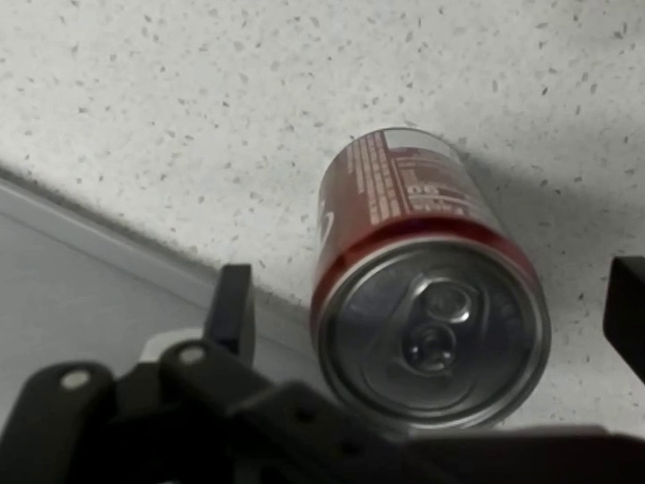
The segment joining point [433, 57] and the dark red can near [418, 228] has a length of 10.9 centimetres.
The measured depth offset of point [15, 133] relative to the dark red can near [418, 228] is 10.2 centimetres.
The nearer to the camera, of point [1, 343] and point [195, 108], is point [195, 108].
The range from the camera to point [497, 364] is 14.8 centimetres.
